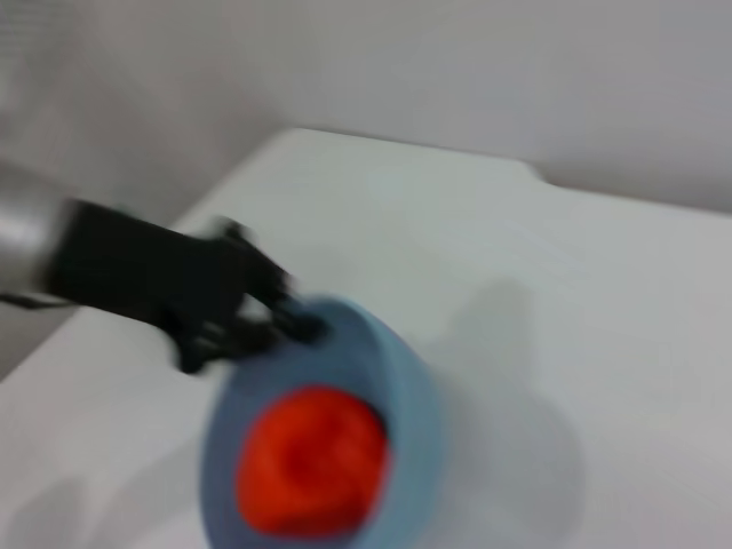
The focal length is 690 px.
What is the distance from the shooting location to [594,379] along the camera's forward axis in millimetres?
393

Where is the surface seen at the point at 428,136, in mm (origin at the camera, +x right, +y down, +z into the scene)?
(50, -129, 642)

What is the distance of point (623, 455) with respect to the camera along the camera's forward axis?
0.35 meters

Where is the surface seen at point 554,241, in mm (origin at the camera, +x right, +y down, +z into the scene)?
(126, -24, 487)

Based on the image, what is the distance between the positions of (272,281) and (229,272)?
0.03 metres

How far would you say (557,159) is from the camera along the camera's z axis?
545 mm

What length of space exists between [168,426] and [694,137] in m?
0.43

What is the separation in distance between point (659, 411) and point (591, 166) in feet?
0.74

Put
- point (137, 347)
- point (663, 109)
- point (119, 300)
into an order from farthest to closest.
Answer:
point (137, 347) → point (663, 109) → point (119, 300)

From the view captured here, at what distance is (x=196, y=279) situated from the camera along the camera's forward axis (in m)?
0.33

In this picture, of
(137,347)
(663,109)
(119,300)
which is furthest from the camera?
(137,347)

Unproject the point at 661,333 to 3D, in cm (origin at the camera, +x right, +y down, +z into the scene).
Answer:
(16.2, 3.2, 39.4)

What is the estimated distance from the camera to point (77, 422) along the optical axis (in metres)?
0.60

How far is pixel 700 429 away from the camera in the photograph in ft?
1.13

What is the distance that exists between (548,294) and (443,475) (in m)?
0.14

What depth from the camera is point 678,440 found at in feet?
1.14

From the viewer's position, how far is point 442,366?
17.80 inches

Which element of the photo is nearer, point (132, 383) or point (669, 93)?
point (669, 93)

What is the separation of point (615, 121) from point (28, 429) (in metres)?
0.56

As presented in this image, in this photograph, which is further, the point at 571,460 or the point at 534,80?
the point at 534,80

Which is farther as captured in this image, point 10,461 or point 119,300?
point 10,461

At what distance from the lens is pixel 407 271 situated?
0.54 meters

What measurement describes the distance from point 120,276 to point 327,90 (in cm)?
43.1
